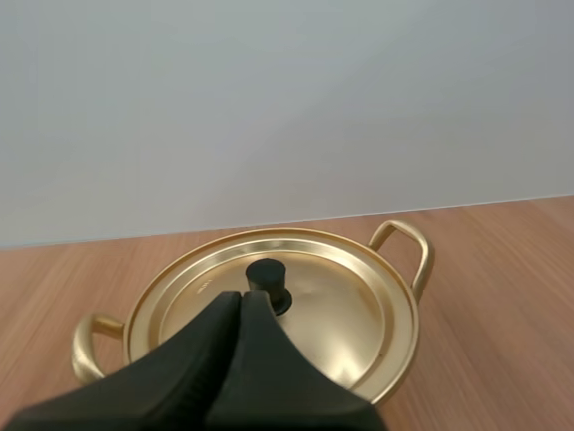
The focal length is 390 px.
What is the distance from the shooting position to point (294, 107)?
38.0cm

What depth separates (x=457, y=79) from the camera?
38.2 cm

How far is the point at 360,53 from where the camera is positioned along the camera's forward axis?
36.0 centimetres

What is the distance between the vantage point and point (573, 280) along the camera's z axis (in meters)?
0.33

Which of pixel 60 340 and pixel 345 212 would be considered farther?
pixel 345 212

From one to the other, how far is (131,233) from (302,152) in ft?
0.69

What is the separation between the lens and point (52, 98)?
1.163ft

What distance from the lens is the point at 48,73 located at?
0.34 meters

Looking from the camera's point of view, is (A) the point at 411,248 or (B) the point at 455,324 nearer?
(B) the point at 455,324

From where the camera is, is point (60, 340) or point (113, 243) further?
point (113, 243)

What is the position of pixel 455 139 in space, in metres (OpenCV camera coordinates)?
(0.181, -0.082, 0.415)

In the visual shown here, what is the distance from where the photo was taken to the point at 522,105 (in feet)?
1.32

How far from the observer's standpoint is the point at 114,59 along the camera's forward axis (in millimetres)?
342

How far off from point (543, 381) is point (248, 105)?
0.32 m

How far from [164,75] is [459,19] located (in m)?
0.28

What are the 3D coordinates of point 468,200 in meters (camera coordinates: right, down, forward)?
(0.213, -0.018, 0.455)

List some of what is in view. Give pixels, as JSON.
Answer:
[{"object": "lidded pot", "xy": [349, 305]}]

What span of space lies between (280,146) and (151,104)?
0.13 meters
